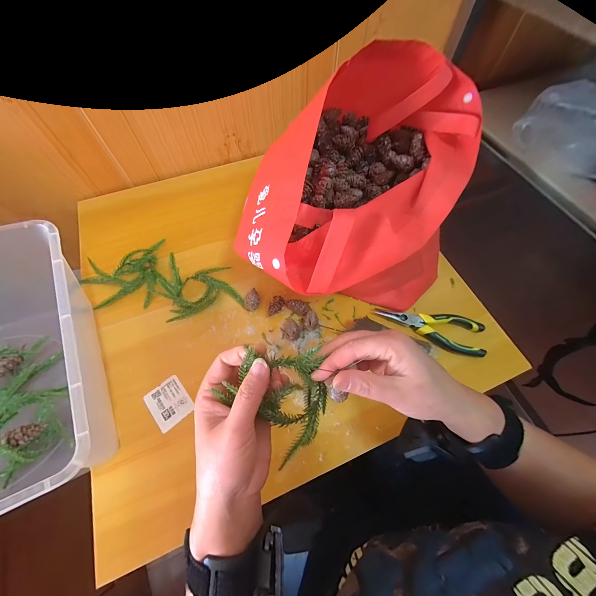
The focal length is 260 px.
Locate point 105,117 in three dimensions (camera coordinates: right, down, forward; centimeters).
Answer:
(-32.2, -30.0, 44.3)

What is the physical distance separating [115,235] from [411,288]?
0.531 metres

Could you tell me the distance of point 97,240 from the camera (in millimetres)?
484

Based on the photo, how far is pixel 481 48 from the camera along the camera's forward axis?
2.118 feet

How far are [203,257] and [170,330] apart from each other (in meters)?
0.140

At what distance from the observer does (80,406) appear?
231 millimetres

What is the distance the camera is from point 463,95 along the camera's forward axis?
1.263ft

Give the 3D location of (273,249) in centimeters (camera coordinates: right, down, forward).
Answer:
(-2.7, -5.3, 29.5)

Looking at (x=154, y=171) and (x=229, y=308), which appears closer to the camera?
(x=229, y=308)

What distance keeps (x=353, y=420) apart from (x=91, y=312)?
41.4 cm

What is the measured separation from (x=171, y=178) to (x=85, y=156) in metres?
0.145

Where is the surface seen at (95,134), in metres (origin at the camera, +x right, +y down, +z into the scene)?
(-0.347, -0.279, 0.454)

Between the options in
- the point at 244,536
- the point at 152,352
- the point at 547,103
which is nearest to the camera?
the point at 244,536

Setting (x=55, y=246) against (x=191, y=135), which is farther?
(x=191, y=135)

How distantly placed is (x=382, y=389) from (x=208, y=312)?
30.0 centimetres

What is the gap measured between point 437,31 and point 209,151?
52.8cm

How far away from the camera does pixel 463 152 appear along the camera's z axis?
1.236 feet

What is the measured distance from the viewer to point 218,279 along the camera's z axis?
1.440 ft

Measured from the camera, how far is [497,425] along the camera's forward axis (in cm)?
21.5

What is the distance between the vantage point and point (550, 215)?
491mm

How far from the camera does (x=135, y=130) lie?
1.552 ft

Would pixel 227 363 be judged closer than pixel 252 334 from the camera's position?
Yes

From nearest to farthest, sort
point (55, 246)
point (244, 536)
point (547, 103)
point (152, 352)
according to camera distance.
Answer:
point (244, 536), point (55, 246), point (152, 352), point (547, 103)
